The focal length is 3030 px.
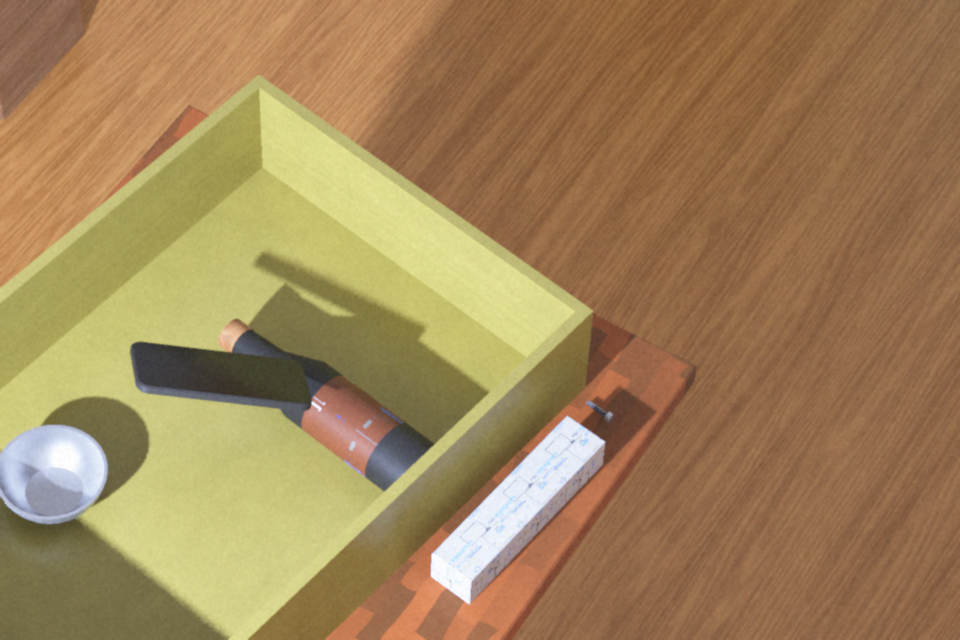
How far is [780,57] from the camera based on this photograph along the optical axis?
4.104 meters

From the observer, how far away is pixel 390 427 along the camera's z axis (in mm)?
2639

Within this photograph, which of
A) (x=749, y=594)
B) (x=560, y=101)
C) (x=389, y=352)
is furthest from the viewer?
(x=560, y=101)

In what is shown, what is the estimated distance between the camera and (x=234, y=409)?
2717 millimetres

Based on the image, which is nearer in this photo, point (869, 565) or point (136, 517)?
point (136, 517)

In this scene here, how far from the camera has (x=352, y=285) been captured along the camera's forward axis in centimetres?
280.1

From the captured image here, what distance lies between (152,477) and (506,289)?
0.355 m

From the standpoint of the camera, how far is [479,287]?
8.981 ft

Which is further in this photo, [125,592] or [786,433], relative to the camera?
[786,433]

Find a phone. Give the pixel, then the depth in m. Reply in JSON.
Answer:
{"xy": [220, 376], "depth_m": 2.615}

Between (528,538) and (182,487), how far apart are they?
1.011 feet

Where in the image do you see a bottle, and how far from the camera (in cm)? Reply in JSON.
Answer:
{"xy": [341, 414], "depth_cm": 264.8}

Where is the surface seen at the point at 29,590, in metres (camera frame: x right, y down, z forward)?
(-0.387, 0.232, 2.602)

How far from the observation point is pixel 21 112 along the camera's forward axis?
4.007 m

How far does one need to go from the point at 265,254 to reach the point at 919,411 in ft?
4.021

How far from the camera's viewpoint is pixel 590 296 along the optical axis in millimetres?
3861

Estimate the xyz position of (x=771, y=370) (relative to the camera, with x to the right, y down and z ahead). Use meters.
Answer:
(0.366, 0.063, 3.803)

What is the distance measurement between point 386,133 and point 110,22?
0.419 metres

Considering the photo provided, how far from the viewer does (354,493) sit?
8.757 feet
